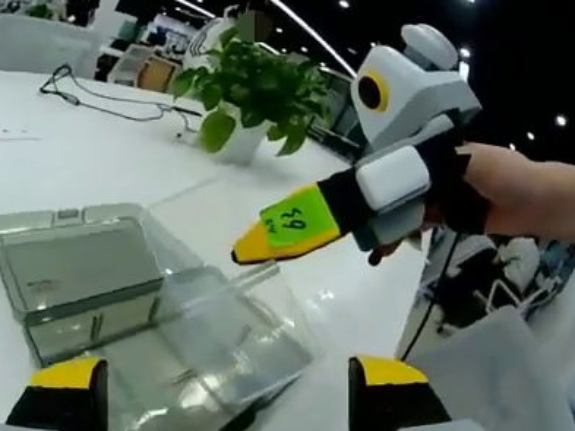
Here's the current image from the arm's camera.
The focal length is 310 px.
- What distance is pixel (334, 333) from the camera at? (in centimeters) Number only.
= 33.0
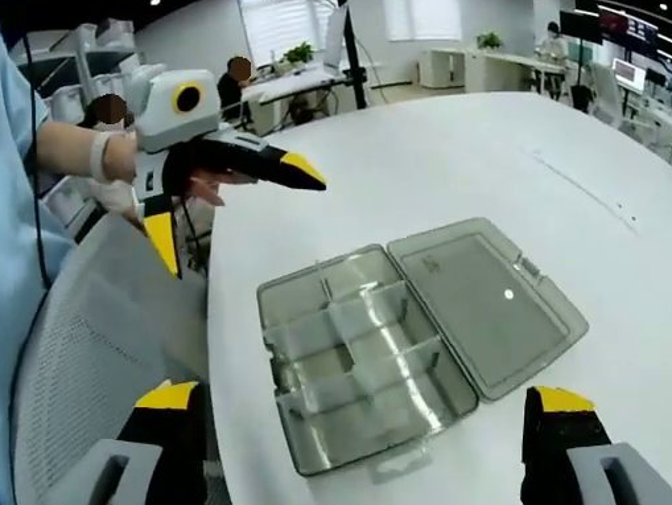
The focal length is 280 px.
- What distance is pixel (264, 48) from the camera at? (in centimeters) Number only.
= 366.4
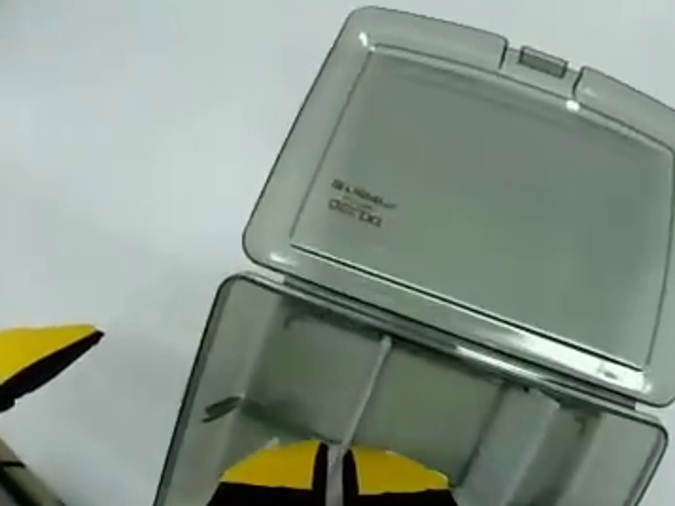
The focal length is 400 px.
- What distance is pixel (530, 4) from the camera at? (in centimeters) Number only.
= 16.5
